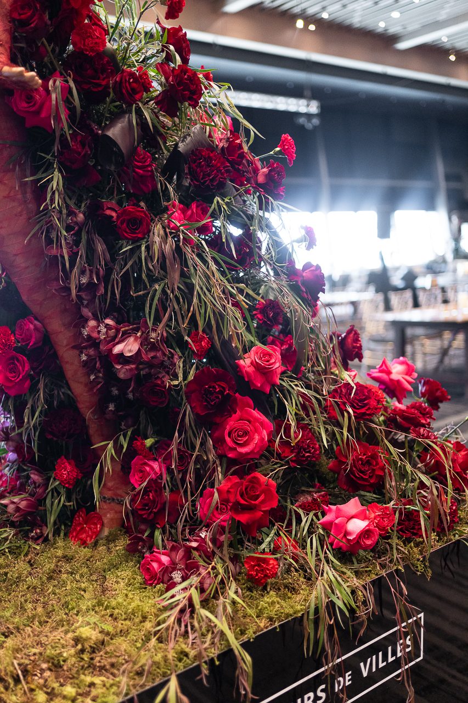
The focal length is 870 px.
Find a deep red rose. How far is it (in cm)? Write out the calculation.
Location: (242, 432)
Edges: (223, 456), (258, 412)
Span in the image = √((258 − 223)² + (456 − 412)²) = 56 px
Real span ≈ 7.2 cm
Depth = focal length × real span / span in the image = 870 × 7.2 / 56 = 111.9 cm
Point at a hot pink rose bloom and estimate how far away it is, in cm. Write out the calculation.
Location: (349, 526)
Edges: (323, 505), (372, 546)
Span in the image = √((372 − 323)² + (546 − 505)²) = 64 px
Real span ≈ 8.2 cm
Depth = focal length × real span / span in the image = 870 × 8.2 / 64 = 111.5 cm
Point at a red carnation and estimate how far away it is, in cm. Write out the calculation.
Location: (359, 467)
Edges: (329, 469), (387, 463)
Span in the image = √((387 − 329)² + (469 − 463)²) = 58 px
Real span ≈ 7.9 cm
Depth = focal length × real span / span in the image = 870 × 7.9 / 58 = 118.5 cm
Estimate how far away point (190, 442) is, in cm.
117.4
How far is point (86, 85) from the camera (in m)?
1.117
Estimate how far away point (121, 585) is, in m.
1.137
